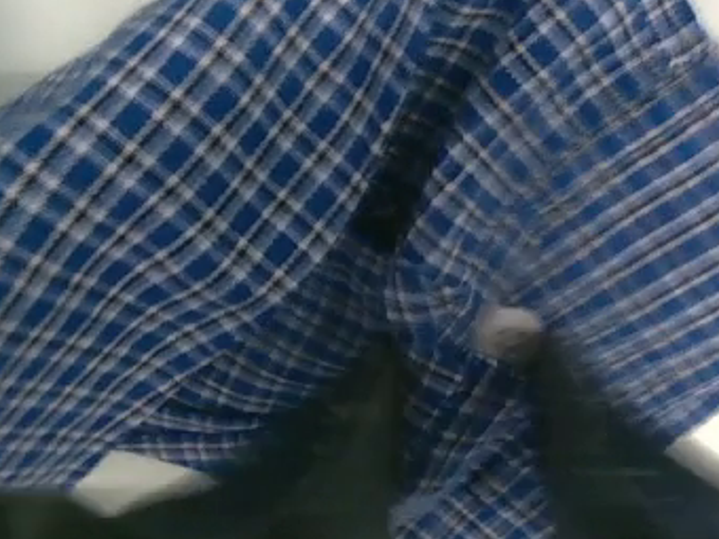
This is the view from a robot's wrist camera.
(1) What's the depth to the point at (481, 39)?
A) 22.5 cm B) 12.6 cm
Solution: B
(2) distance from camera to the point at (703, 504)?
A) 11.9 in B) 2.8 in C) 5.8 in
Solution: B
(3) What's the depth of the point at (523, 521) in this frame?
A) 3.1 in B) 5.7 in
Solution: B
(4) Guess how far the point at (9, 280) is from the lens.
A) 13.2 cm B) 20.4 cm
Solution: A
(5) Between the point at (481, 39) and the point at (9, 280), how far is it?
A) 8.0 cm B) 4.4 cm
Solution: A
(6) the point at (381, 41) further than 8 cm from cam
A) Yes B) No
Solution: A
